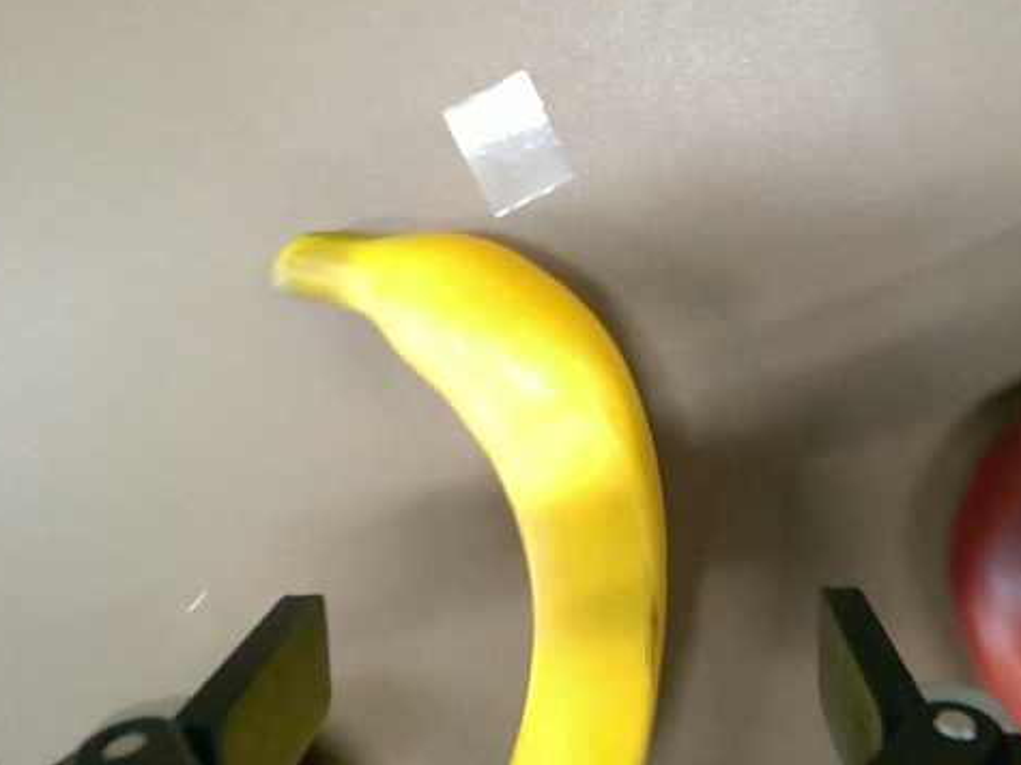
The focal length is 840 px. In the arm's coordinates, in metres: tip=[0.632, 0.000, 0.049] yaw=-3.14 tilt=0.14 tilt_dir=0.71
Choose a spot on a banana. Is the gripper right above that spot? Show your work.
Banana: pixel (562, 478)
Going straight down, the gripper lands at: (594, 554)
Error right in the picture ≈ -0.008 m
Error up in the picture ≈ 0.018 m
Picture right, in the arm's axes = (cos(yaw), sin(yaw)) = (cos(-3.14), sin(-3.14)) = (-1.000, -0.002)
Picture up, in the arm's axes = (-sin(yaw), cos(yaw)) = (0.002, -1.000)
Move = error right × picture right + error up × picture up = -0.008 × (-1.000, -0.002) + 0.018 × (0.002, -1.000) = (0.008, -0.018) m
Goal = tip + move = (0.632, 0.000) + (0.008, -0.018) = (0.640, -0.018) m
Length of the move = √(0.008² + (-0.018)²) = 0.01970 m
Lined up (within 0.02 m)? 0.01970 < 0.02, so yes
